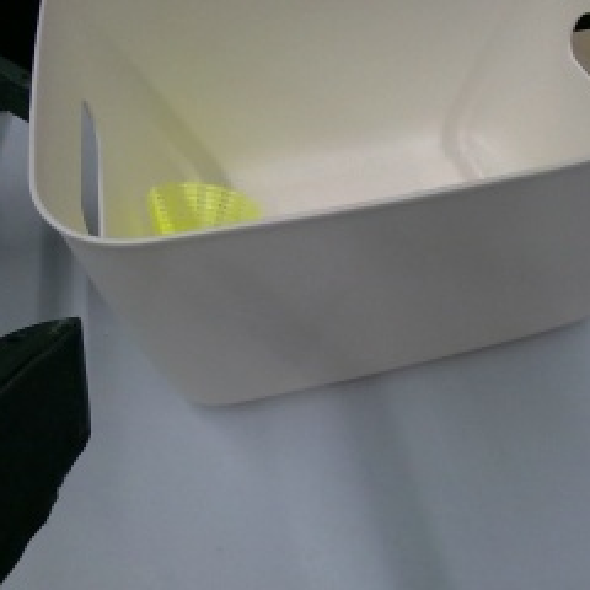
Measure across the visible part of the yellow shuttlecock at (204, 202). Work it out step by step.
True size: about 4.7 cm
Edges: (152, 211), (242, 196)
Size in the image = sqrt((242 - 152)^2 + (211 - 196)^2) = 91 px
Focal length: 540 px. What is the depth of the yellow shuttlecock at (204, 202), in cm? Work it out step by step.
Distance = focal length * true size / size in the image = 540 * 4.7 / 91 = 27.9 cm
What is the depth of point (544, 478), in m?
0.25
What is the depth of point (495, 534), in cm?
23.6
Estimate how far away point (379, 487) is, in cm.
24.9
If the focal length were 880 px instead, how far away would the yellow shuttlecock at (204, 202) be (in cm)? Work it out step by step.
Distance = focal length * true size / size in the image = 880 * 4.7 / 91 = 45.5 cm
